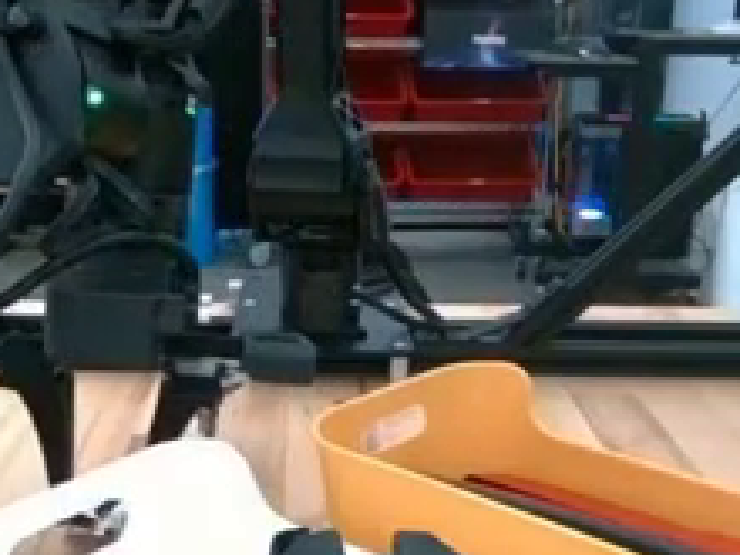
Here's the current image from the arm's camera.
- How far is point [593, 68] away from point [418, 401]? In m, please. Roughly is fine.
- about 3.30 metres
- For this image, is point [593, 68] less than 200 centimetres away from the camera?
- no
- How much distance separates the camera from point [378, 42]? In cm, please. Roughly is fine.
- about 395 centimetres
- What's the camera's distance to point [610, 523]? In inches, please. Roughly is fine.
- about 18 inches
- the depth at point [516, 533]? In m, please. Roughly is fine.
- about 0.38 metres
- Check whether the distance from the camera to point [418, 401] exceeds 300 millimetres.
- yes
